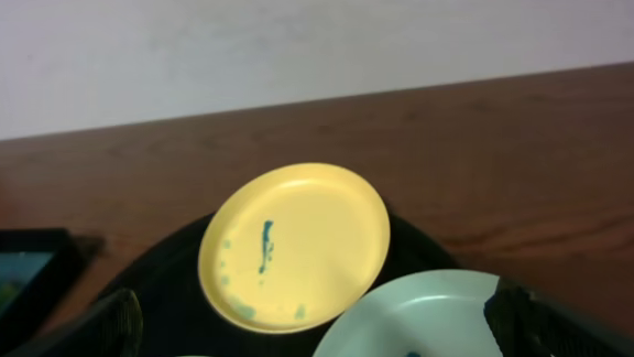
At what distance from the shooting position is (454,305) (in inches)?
10.60

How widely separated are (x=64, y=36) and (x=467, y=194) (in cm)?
70.0

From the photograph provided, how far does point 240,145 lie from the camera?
1.813 ft

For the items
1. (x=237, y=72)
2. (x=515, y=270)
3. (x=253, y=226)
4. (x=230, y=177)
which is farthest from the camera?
(x=237, y=72)

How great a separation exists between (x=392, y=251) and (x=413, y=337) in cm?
8.3

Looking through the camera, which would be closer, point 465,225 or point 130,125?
point 465,225

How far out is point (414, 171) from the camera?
422 mm

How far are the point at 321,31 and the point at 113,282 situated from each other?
0.439 meters

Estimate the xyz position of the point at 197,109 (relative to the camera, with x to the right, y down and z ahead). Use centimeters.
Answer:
(-22.6, -13.0, 66.7)

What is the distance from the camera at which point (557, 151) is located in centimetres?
40.0

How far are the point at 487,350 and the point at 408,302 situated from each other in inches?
2.35

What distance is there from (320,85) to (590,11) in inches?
15.37

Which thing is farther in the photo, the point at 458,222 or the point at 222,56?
the point at 222,56

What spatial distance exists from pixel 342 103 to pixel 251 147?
0.170 metres

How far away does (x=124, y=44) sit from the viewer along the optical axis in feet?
1.988

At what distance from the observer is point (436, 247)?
1.051 ft

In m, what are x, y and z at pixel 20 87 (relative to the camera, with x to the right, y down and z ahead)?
(-0.599, -0.183, 0.697)

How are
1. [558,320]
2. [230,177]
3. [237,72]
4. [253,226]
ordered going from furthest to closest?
1. [237,72]
2. [230,177]
3. [253,226]
4. [558,320]

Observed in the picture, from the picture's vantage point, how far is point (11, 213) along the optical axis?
1.770 feet

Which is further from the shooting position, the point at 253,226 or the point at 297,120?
the point at 297,120

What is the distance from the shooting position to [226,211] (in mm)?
381

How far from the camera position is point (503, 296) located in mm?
90

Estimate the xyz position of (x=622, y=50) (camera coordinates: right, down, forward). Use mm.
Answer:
(436, -183, 521)
